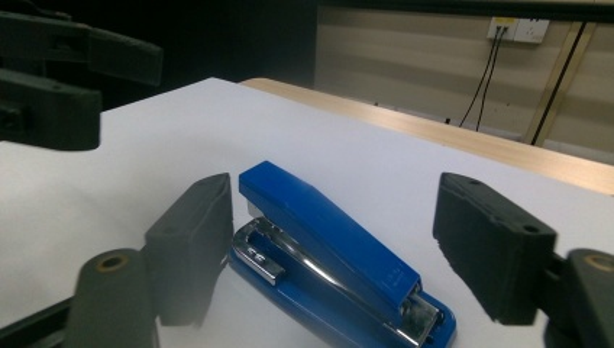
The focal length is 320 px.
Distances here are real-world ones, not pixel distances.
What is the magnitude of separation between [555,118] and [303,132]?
123.0 centimetres

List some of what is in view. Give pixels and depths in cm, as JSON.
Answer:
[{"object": "stapler", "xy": [326, 239], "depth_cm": 15.2}]

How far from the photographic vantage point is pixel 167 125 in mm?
381

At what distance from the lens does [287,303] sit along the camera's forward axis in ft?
0.557

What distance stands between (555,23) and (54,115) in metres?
1.389

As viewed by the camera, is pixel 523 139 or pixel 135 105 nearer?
pixel 135 105

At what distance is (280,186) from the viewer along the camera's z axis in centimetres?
17.4

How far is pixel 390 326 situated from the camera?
0.144m

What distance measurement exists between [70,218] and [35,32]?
14.4 cm

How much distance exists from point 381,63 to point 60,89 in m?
1.451

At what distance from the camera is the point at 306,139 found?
0.340 metres

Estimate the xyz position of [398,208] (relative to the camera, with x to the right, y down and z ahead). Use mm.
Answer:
(71, 27, 243)

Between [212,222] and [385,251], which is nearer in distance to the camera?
[212,222]

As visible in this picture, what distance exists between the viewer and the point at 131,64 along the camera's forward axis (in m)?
0.187

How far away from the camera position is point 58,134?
10.2cm

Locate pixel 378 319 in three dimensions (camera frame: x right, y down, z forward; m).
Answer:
(0.034, 0.069, 0.147)

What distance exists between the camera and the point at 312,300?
0.547ft

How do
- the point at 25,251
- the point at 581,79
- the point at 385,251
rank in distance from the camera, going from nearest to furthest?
the point at 385,251, the point at 25,251, the point at 581,79
